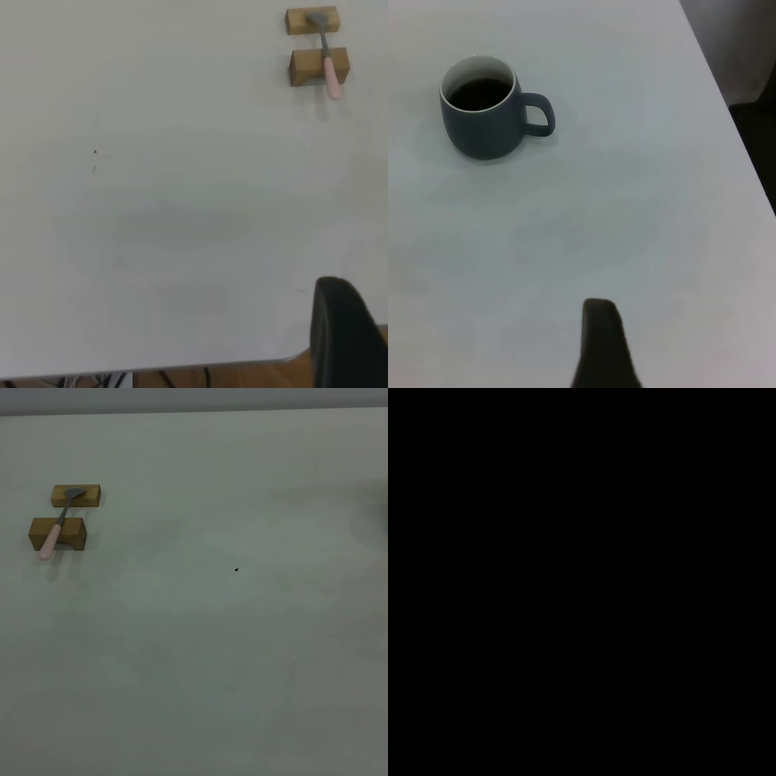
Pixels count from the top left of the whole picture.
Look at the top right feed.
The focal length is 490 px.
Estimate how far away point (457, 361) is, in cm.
45.8
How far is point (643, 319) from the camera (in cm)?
46.7
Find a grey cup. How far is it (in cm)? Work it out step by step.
Pixel: (486, 122)
Endpoints: (471, 58), (513, 150)
Apparent span = √((513 − 471)² + (150 − 58)²) = 101 px
Physical span ≈ 11.3 cm
Distance from the camera = focal length × physical span / apparent span = 490 × 11.3 / 101 = 54.8 cm
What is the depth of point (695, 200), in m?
0.53
